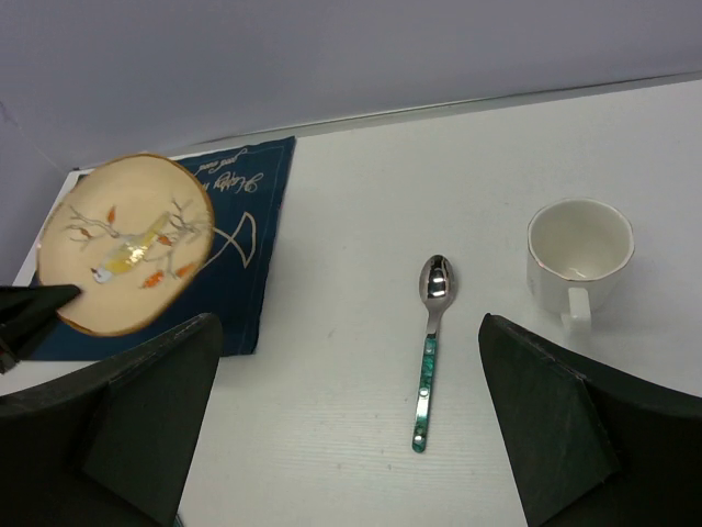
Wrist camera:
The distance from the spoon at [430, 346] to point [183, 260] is 0.271m.
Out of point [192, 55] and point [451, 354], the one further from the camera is point [192, 55].
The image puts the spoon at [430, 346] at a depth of 0.463m.
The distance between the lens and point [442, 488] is 0.404m.
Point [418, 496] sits 0.406m from the camera.
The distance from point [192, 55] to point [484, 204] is 0.469m.
